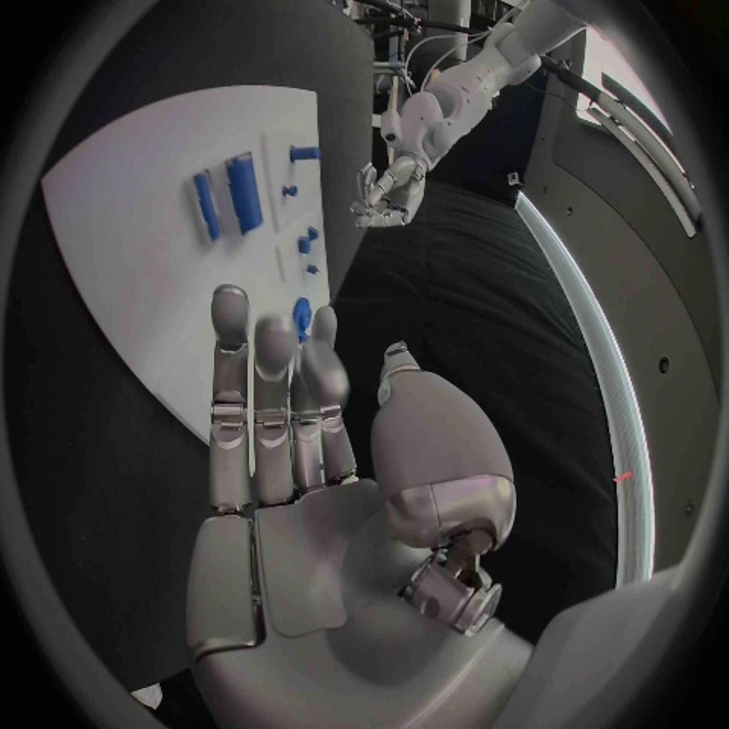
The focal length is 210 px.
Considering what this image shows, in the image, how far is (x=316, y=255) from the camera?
0.37 metres

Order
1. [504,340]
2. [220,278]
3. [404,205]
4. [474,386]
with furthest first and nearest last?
[504,340]
[474,386]
[404,205]
[220,278]

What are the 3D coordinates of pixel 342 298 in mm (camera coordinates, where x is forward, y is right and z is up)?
(970, -84, 254)

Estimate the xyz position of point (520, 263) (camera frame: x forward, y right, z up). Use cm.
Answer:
(125.6, 127.1, 63.9)

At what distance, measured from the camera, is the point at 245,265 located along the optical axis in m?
0.20

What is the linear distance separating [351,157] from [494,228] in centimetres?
172.1

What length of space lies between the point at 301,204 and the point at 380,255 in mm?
959

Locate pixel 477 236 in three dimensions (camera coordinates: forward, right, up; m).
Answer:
(1.365, 0.946, 0.824)

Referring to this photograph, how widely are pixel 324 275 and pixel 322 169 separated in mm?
181

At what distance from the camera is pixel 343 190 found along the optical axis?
0.43m

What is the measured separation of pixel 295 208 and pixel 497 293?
1243 millimetres

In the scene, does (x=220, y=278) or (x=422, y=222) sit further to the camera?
(x=422, y=222)

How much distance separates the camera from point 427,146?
298mm

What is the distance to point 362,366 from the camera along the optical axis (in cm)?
79.4

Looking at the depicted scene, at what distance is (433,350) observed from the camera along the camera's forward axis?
85.0cm

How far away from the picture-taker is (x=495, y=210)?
1.69m

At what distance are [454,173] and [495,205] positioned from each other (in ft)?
1.80

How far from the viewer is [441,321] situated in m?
0.93

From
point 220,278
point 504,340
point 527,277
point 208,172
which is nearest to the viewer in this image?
point 208,172

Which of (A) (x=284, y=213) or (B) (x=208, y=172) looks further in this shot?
(A) (x=284, y=213)

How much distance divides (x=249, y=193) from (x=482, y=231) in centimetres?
187.0

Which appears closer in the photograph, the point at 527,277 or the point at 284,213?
the point at 284,213

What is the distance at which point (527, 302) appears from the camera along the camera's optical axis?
3.464 feet
